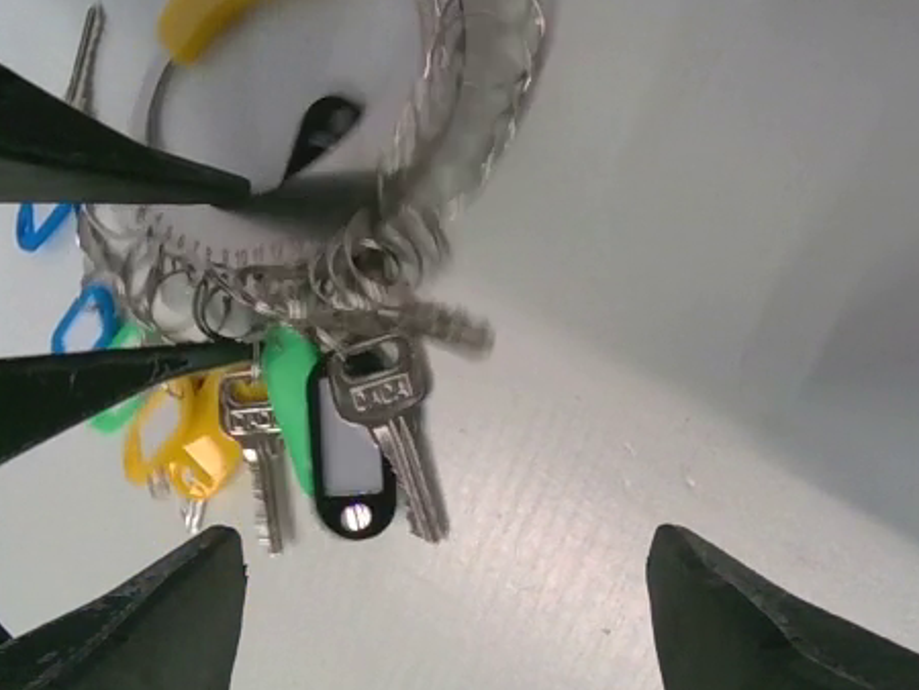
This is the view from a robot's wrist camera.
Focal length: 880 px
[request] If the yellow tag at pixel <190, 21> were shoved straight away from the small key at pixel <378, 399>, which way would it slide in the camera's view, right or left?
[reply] left
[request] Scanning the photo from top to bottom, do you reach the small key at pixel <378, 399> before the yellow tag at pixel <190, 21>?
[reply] no
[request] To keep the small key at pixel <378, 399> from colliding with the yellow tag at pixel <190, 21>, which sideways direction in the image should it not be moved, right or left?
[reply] left
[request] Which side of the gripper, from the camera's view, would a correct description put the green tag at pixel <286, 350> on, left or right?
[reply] left
